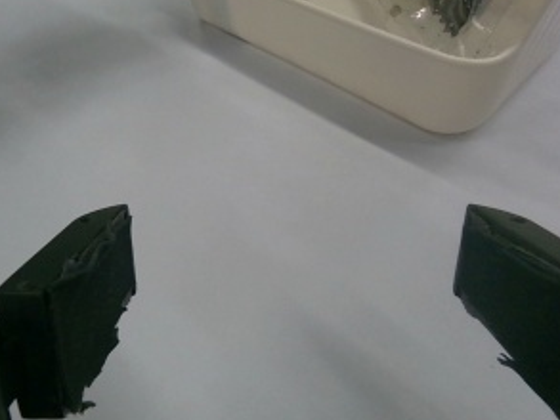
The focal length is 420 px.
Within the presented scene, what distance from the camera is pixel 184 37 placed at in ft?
0.949

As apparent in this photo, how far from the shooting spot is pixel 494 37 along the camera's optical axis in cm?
17.2

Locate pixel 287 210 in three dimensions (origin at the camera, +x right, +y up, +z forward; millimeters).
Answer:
(3, 0, 195)

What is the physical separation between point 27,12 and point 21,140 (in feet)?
0.537

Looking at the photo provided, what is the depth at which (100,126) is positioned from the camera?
24.1 centimetres

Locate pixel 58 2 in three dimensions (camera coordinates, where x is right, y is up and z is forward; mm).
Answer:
(-188, 176, 338)

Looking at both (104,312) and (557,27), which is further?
(557,27)

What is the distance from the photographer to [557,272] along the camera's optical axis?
71 millimetres

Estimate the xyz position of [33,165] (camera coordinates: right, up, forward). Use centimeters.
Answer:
(-14.0, 2.5, 22.7)

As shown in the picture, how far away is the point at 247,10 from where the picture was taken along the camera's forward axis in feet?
0.790

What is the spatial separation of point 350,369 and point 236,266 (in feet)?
0.205

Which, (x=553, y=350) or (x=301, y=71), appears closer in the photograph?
(x=553, y=350)

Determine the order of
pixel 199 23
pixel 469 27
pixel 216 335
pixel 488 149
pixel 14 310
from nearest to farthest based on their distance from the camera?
1. pixel 14 310
2. pixel 216 335
3. pixel 469 27
4. pixel 488 149
5. pixel 199 23

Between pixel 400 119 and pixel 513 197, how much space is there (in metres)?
0.067

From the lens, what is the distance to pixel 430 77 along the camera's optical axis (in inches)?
7.10

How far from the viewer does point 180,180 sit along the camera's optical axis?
0.696 feet

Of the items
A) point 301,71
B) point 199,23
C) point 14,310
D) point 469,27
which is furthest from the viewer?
point 199,23

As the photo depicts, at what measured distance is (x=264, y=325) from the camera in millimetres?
164

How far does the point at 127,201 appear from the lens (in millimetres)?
207

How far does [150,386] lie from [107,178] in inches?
4.44

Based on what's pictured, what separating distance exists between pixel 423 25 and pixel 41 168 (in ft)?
0.718

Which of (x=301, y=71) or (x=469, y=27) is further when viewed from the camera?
(x=301, y=71)

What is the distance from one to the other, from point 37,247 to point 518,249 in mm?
199
